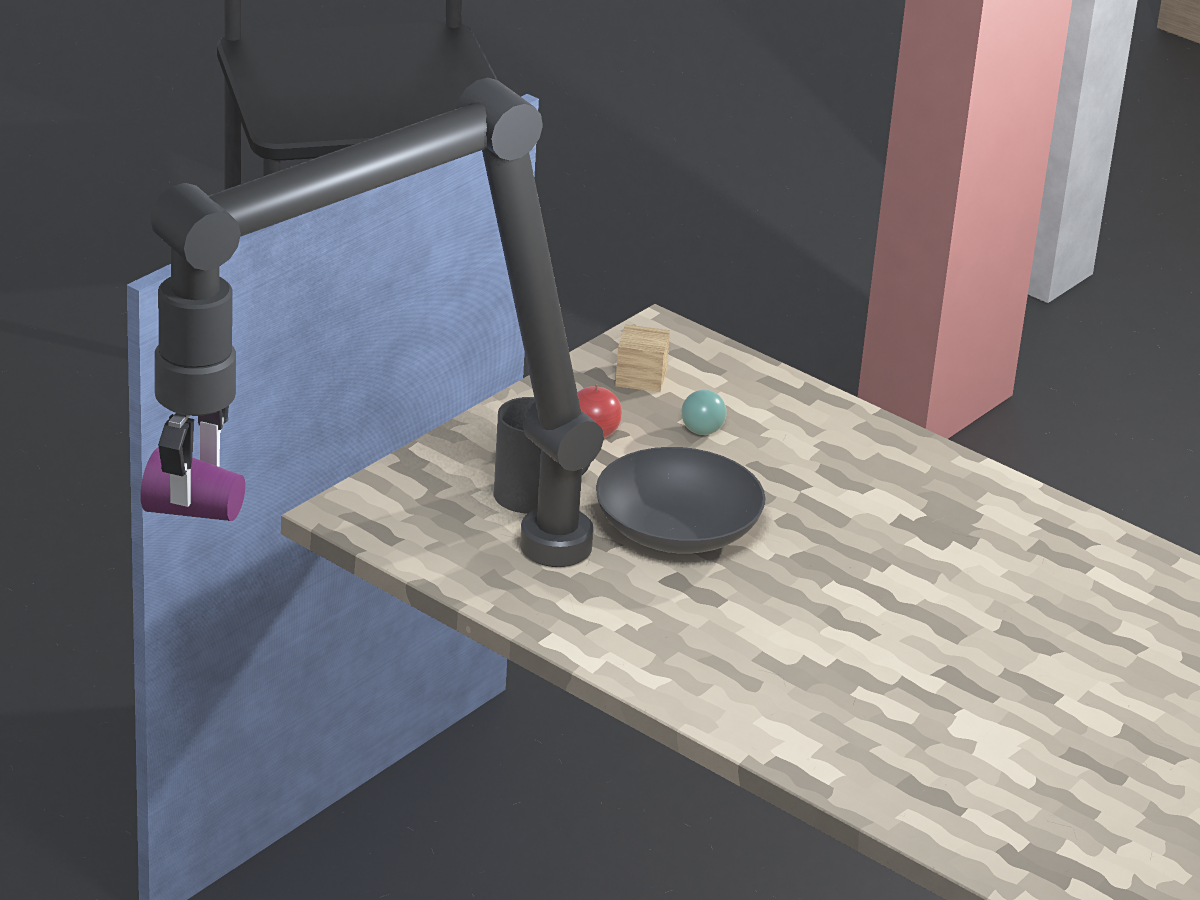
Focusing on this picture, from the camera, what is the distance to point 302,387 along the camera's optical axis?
4.106 metres

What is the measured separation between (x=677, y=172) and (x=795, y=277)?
43.1cm

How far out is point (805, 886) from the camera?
14.594 ft

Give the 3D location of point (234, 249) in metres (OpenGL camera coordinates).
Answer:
(-0.361, 0.198, -3.233)

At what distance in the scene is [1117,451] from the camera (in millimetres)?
5437

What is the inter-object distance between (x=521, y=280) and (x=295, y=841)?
1236 mm

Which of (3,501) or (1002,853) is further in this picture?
(3,501)

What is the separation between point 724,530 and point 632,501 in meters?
0.116

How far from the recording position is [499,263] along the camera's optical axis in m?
4.341

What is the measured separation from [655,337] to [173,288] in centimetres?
95.2

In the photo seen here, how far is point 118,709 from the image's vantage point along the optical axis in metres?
4.686

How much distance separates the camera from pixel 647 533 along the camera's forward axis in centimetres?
371.8

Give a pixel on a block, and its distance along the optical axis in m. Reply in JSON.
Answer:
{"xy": [642, 358], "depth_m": 4.050}

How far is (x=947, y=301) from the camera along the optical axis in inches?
206.10

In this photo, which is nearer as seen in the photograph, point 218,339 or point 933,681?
point 218,339

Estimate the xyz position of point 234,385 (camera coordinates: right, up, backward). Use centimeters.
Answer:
(-37.2, 6.6, -332.6)

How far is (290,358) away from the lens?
4063 mm

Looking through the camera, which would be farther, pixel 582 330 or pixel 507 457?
pixel 582 330

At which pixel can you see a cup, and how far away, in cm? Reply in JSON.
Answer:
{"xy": [205, 491], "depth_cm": 337.0}
